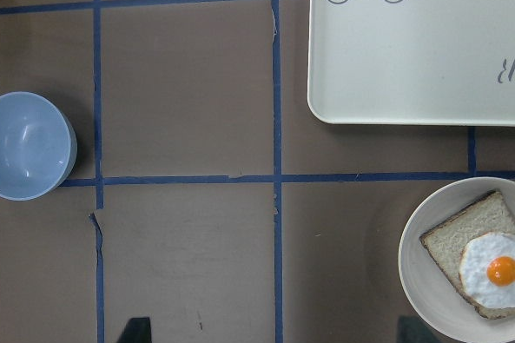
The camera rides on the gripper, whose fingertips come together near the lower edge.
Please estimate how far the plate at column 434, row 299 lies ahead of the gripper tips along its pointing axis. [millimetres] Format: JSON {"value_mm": 331}
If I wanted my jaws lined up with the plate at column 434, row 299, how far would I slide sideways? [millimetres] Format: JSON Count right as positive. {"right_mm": 228}
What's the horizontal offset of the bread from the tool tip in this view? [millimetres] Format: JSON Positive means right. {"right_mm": 284}
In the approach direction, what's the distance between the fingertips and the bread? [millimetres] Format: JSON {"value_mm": 324}
